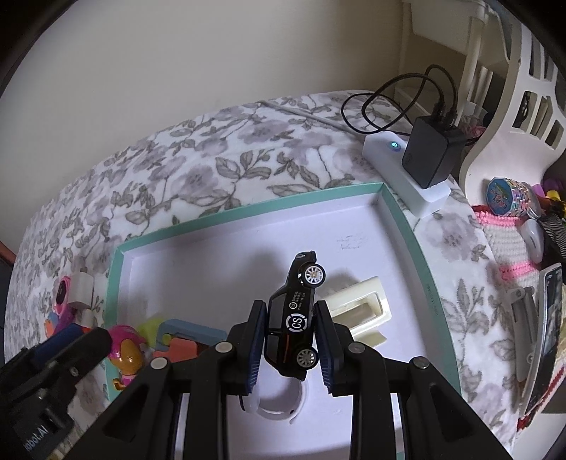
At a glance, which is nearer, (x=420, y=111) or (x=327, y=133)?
(x=327, y=133)

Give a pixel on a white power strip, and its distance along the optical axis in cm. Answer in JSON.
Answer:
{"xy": [403, 176], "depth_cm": 19.4}

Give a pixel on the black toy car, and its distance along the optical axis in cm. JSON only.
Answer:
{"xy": [291, 318], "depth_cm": 10.4}

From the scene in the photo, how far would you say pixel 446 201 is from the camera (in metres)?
0.21

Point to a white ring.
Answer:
(279, 406)

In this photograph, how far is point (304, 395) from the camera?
0.13 m

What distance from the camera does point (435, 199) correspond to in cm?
17.8

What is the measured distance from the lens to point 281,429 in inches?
4.96

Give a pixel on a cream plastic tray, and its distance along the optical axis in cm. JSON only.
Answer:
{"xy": [360, 311], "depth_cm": 15.2}

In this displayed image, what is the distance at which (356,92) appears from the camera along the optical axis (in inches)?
13.41

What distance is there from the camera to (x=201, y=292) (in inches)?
7.31

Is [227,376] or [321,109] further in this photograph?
[321,109]

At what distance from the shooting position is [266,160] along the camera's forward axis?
0.26 metres

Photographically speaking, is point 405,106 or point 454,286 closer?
point 454,286

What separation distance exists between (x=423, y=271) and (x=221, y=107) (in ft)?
1.47

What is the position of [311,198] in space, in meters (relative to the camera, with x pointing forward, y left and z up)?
(0.193, -0.022, 0.046)

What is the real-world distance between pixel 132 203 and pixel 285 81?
1.188 ft

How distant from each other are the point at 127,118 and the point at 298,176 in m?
0.42

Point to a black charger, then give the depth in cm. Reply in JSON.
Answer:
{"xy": [431, 155], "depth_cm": 14.9}

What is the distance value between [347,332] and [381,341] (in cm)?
5.1

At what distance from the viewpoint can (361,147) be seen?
0.25 metres

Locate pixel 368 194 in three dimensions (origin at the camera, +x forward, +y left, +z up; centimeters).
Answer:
(19.7, -7.9, 5.3)
